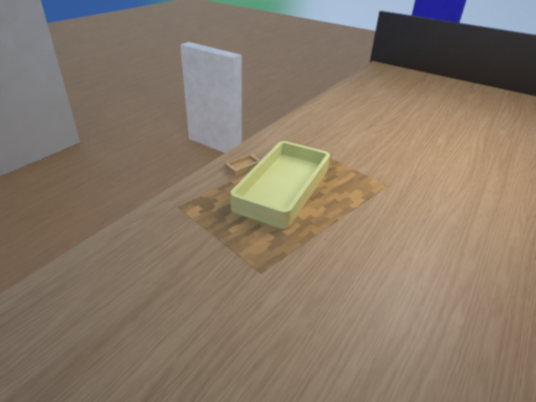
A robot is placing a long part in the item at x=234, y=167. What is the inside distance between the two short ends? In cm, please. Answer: roughly 6.0 centimetres
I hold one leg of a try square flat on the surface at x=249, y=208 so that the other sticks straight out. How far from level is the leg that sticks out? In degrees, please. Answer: roughly 0 deg
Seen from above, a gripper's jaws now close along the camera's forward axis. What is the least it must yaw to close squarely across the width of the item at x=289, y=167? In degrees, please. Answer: roughly 64 deg
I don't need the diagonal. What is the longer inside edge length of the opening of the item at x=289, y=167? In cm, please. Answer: roughly 23.0 centimetres
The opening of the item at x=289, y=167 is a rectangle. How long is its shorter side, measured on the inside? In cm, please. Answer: roughly 10.8 centimetres
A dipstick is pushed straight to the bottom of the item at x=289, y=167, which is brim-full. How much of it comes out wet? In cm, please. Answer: roughly 3.2 centimetres
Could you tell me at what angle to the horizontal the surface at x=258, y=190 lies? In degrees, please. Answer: roughly 0 deg
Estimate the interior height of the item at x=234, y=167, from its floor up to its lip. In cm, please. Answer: roughly 0.8 centimetres
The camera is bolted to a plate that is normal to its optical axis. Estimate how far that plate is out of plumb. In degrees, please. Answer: roughly 37 deg
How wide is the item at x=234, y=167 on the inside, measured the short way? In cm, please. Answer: roughly 2.9 centimetres
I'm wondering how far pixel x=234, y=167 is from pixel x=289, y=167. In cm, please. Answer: roughly 12.1 centimetres
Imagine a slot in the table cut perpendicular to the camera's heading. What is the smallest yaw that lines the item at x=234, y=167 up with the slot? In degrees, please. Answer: roughly 39 deg
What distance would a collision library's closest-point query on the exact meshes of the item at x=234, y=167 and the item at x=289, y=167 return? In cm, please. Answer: roughly 1.6 centimetres
